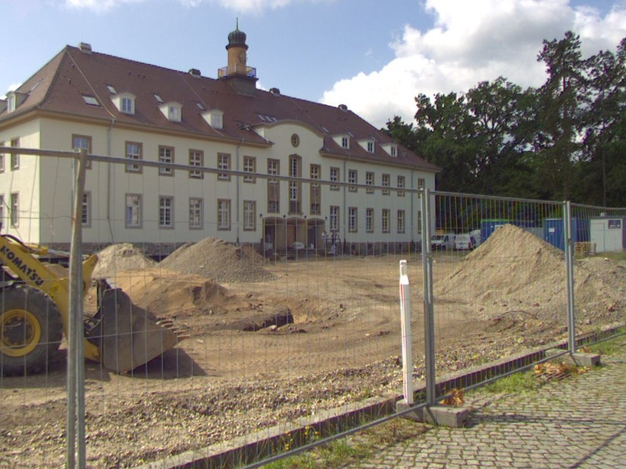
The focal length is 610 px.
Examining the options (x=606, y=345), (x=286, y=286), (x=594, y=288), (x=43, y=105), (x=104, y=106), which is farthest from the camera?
(x=104, y=106)

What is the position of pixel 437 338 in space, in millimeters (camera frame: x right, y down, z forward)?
(2005, 1651, 10462)

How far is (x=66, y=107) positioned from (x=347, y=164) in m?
30.9

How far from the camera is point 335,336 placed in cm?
1085

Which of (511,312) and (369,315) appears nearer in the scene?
(511,312)

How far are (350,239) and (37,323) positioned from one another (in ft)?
186

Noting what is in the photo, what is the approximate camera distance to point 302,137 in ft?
188

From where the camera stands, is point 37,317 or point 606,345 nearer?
point 37,317

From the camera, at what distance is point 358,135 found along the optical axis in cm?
6878

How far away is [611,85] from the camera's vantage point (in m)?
69.6

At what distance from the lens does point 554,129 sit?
7401 cm

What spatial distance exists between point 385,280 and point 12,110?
99.3 ft

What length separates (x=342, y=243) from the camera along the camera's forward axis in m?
61.7

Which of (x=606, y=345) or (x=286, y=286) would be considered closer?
(x=606, y=345)

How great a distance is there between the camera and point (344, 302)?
17930 millimetres

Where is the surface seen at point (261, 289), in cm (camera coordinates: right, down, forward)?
(-191, 193, 2220)

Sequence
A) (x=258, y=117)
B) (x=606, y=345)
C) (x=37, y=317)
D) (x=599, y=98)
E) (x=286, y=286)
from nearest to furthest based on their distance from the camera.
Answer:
(x=37, y=317)
(x=606, y=345)
(x=286, y=286)
(x=258, y=117)
(x=599, y=98)

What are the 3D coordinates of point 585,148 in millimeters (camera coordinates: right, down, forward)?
(30260, -9373, 74425)

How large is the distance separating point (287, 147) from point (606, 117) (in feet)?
126

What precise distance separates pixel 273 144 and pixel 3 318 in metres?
48.6

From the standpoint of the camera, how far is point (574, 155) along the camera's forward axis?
7015 centimetres

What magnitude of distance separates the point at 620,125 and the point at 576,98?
16.8 ft

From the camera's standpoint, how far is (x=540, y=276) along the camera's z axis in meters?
17.8
